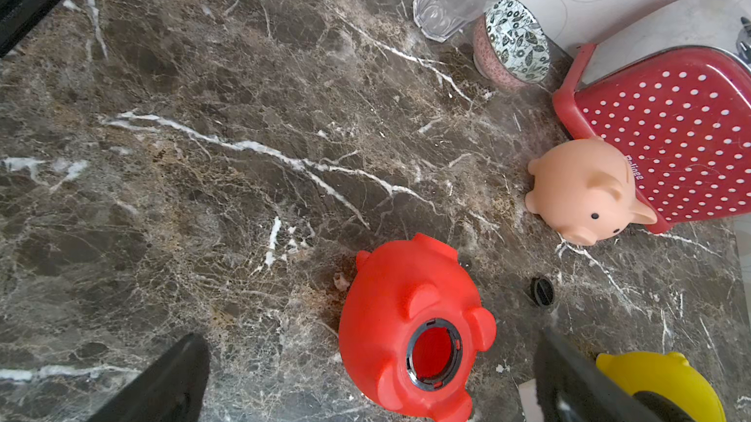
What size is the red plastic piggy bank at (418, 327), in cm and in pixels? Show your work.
Real size ≈ 10.7 cm
Edge pixels: (345, 305), (487, 349)
Size in the image = √((487 − 345)² + (349 − 305)²) = 149 px
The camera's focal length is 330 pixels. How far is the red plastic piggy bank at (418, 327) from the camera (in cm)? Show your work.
Distance from the camera = focal length × real size ÷ size in the image = 330 × 10.7 ÷ 149 = 23.7 cm
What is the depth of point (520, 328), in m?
0.38
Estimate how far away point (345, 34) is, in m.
0.37
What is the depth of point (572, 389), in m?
0.08
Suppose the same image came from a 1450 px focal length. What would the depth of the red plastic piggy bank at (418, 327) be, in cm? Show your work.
Distance from the camera = focal length × real size ÷ size in the image = 1450 × 10.7 ÷ 149 = 104.1 cm
